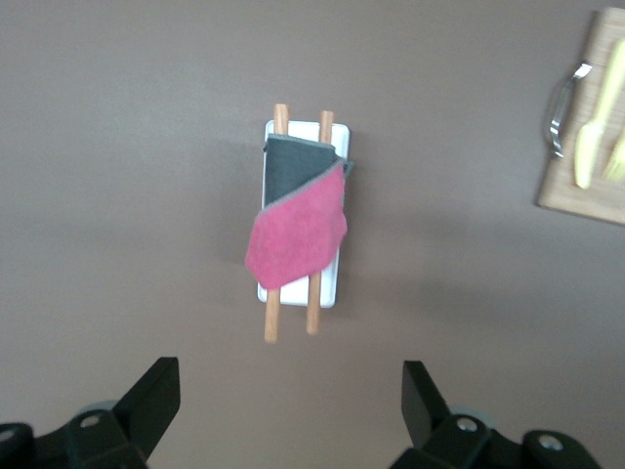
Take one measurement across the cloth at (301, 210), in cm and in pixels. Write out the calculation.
Real span ≈ 14.4 cm
Edge pixels: (289, 281), (314, 142)
Apparent span = √((314 − 289)² + (281 − 142)²) = 141 px
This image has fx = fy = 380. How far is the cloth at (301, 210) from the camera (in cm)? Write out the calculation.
Distance from the camera = focal length × real span / apparent span = 380 × 14.4 / 141 = 38.8 cm
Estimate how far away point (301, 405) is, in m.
0.551
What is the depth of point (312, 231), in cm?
39.1
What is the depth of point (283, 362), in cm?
54.1
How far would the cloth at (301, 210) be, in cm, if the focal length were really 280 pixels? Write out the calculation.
Distance from the camera = focal length × real span / apparent span = 280 × 14.4 / 141 = 28.6 cm
